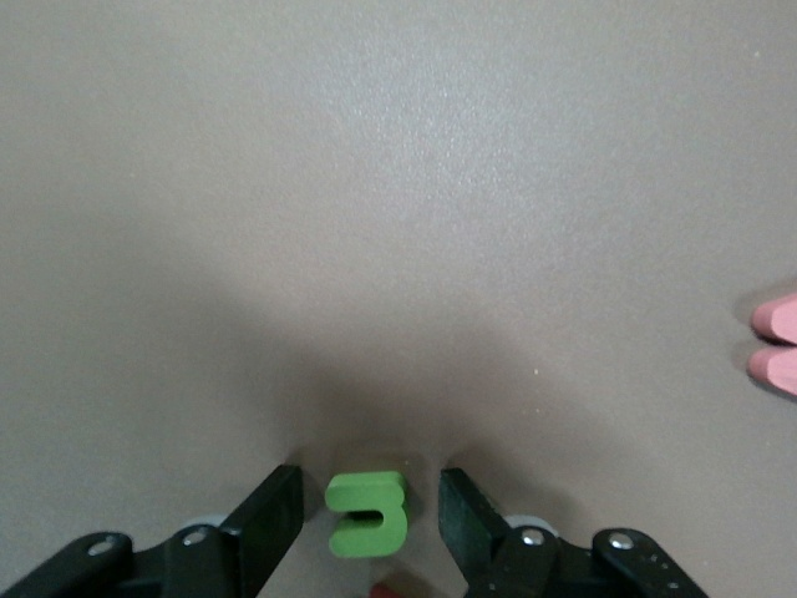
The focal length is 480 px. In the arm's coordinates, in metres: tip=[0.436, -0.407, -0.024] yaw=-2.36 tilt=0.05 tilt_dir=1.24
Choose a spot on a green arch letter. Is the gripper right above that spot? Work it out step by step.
Green arch letter: at (366, 513)
Where the gripper would land: (372, 486)
Offset right in the image ~ -0.001 m
Offset up in the image ~ -0.002 m
Image right, in the arm's axes = (cos(yaw), sin(yaw)) = (cos(-2.36), sin(-2.36)) = (-0.710, -0.704)
Image up, in the arm's axes = (-sin(yaw), cos(yaw)) = (0.704, -0.710)
Move = offset right * image right + offset up * image up = -0.001 * (-0.710, -0.704) + (-0.002) * (0.704, -0.710) = (-0.001, 0.002) m
Target = tip + move = (0.436, -0.407) + (-0.001, 0.002) = (0.435, -0.405) m
Distance to move = sqrt((-0.001)**2 + 0.002**2) = 0.002 m
Lined up (within 0.02 m)? 0.002 < 0.02, so yes
